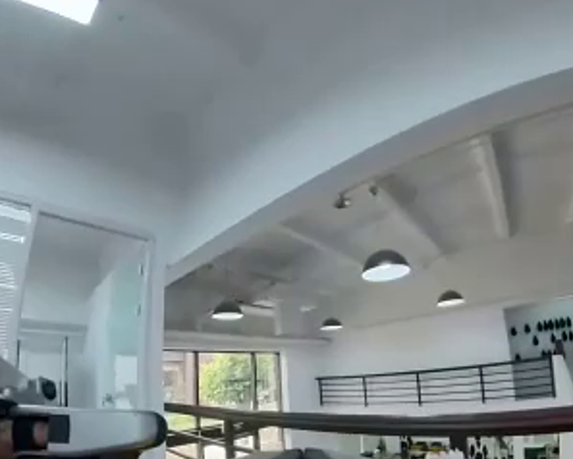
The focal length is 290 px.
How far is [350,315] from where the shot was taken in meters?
6.951

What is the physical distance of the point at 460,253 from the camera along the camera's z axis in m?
5.922

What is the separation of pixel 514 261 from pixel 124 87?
7.026 metres

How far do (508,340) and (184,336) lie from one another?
263.94 inches

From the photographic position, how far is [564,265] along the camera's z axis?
14.872 feet

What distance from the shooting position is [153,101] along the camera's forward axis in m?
2.585

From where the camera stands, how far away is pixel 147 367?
75.67 inches

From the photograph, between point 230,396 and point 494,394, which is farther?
point 230,396

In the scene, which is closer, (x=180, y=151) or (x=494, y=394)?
(x=180, y=151)

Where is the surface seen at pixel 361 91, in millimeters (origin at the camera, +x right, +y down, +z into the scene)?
(384, -750, 1533)

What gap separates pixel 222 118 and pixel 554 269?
6.581m

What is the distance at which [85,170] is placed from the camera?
2.285m

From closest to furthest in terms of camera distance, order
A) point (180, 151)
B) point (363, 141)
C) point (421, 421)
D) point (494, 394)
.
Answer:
point (421, 421), point (363, 141), point (180, 151), point (494, 394)

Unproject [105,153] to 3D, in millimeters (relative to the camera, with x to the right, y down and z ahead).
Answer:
(-1590, -737, 2456)

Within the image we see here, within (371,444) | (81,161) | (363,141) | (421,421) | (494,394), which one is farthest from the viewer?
(371,444)

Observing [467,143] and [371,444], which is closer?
[467,143]

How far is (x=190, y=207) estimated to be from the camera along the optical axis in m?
2.551

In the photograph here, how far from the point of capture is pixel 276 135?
1.938 metres

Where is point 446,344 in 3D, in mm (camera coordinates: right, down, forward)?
(3551, 2387, 5475)

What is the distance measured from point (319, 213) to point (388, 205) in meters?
1.077

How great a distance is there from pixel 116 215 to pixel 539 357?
25.295 feet

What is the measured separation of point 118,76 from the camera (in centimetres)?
230.4

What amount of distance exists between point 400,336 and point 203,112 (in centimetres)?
602.9
